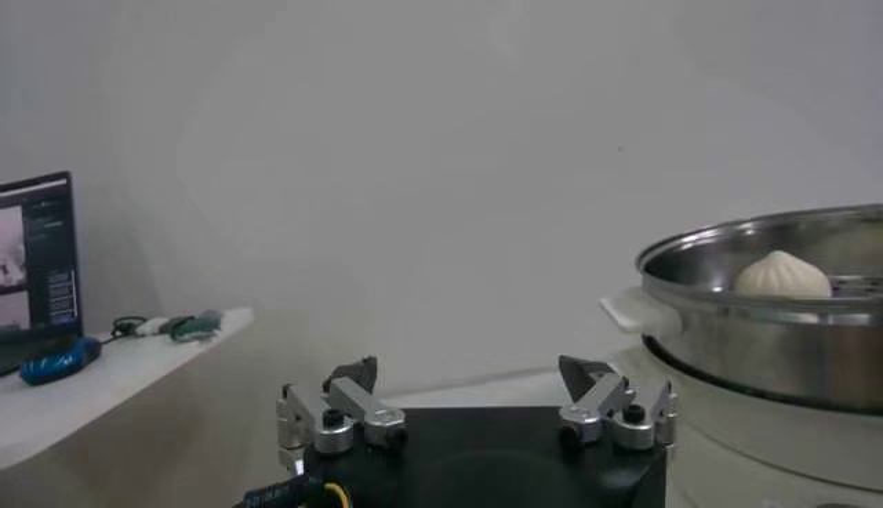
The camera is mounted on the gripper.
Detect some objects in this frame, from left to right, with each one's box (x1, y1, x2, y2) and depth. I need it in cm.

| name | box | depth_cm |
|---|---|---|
| blue computer mouse | [19, 337, 102, 385] | 47.5 |
| metal steamer pot | [602, 206, 883, 414] | 27.4 |
| white steamed bun | [734, 250, 832, 298] | 41.8 |

